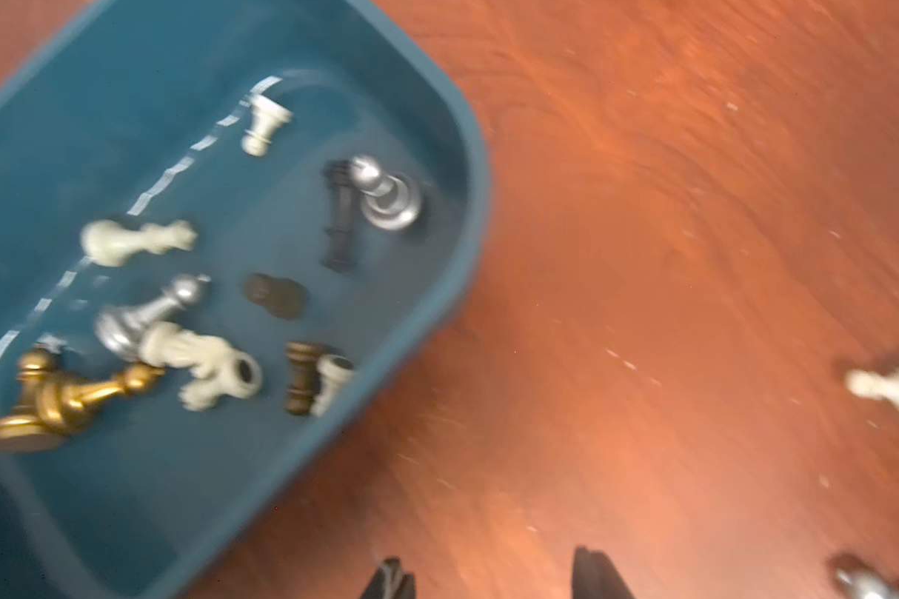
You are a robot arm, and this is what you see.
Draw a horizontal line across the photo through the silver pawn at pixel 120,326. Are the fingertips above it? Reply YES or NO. NO
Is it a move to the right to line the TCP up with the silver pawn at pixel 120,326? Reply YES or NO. NO
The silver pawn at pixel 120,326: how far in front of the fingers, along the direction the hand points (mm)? 111
